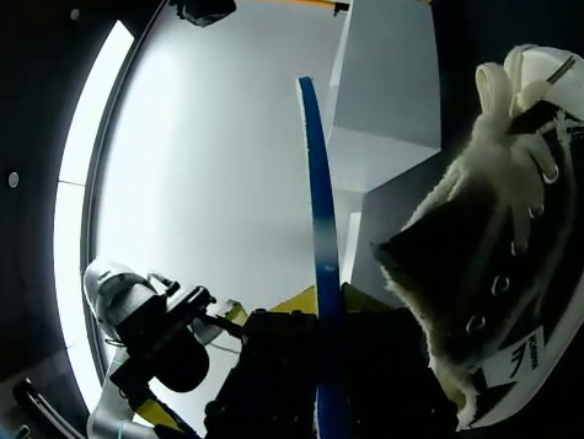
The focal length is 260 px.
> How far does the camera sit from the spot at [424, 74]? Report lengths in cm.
about 27.8 cm
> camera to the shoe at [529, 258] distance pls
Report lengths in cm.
about 6.9 cm
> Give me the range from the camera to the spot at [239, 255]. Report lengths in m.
about 1.592 m
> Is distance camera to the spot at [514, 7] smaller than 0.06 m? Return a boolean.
false
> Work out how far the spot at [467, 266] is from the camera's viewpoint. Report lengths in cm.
about 8.1 cm
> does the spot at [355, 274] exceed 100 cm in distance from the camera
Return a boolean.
false
